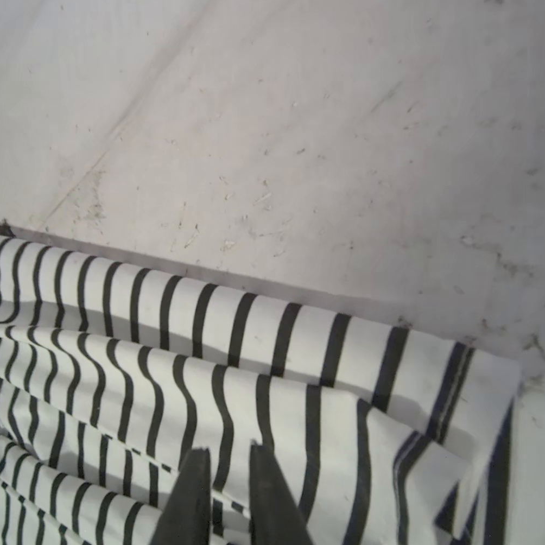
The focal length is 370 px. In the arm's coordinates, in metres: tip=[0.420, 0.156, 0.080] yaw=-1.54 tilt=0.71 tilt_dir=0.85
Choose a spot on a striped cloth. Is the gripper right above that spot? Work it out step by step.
Striped cloth: pixel (56, 366)
Going straight down, the gripper lands at: (287, 405)
Gap right in the image ≈ -0.138 m
Gap up in the image ≈ -0.007 m (as if seen from straight overhead; perspective puts the point's pixel above the landing spot)
Image right, in the arm's axes = (cos(yaw), sin(yaw)) = (cos(-1.54), sin(-1.54)) = (0.031, -1.000)
Image up, in the arm's axes = (-sin(yaw), cos(yaw)) = (1.000, 0.031)
Move = gap right × image right + gap up × image up = -0.138 × (0.031, -1.000) + (-0.007) × (1.000, 0.031) = (-0.011, 0.138) m
Goal = tip + move = (0.420, 0.156) + (-0.011, 0.138) = (0.409, 0.294) m
Length of the move = √((-0.011)² + 0.138²) = 0.138 m
Lined up (within 0.02 m)? 0.138 ≥ 0.02, so no
